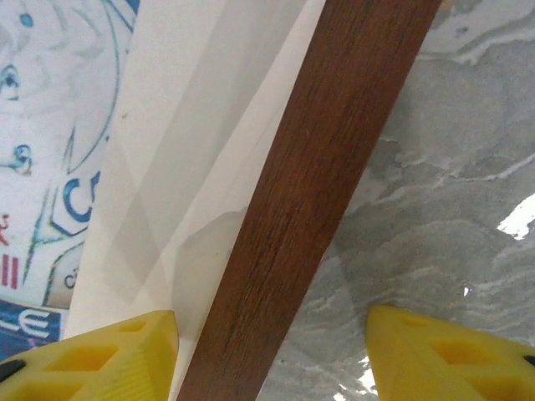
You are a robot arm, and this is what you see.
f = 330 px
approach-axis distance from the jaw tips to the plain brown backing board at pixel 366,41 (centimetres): 1.2
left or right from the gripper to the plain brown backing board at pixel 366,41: right
